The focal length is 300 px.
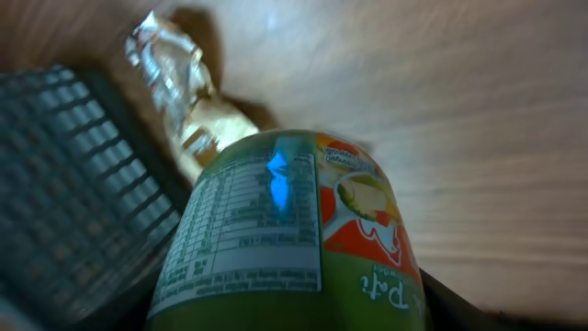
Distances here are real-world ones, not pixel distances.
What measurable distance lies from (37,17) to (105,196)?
326 millimetres

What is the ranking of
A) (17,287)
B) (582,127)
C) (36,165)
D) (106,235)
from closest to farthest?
(582,127) → (17,287) → (36,165) → (106,235)

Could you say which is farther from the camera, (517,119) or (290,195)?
(517,119)

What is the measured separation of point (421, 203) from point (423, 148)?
0.233 feet

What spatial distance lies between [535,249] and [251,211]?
0.361 m

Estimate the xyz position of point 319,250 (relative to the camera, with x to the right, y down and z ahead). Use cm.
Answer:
(0.6, 1.7, 5.9)

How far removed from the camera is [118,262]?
42.7cm

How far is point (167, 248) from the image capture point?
1.616ft

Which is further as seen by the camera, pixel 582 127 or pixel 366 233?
pixel 582 127

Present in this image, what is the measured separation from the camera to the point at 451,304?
6.6cm

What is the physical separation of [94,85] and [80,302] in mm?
316

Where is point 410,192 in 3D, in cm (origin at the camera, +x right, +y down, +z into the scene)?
(13.5, 3.2, 33.7)

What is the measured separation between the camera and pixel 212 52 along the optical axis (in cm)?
36.0

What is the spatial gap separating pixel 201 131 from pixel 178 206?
225 mm

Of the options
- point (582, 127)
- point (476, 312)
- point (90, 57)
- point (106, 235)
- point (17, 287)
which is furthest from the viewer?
point (90, 57)

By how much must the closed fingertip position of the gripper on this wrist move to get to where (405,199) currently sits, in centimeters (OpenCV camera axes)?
(13.3, 0.6, 24.9)

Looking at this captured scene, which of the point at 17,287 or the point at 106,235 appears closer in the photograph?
the point at 17,287

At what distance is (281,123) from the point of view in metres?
0.368

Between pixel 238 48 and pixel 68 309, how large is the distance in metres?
0.380

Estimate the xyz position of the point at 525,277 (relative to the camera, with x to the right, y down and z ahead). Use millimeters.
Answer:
(258, 124, 325)

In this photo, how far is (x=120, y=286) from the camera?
422 millimetres

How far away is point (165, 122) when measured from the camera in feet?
1.540

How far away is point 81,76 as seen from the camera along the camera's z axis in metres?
0.454

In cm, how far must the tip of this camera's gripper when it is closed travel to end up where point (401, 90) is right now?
23.9

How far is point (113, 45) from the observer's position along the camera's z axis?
43.6 centimetres

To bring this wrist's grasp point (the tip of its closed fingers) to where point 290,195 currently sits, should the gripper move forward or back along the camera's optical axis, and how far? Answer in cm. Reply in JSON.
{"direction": "back", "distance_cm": 2.8}

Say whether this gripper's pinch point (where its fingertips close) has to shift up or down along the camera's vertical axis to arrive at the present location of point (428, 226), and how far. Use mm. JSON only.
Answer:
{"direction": "down", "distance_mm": 38}
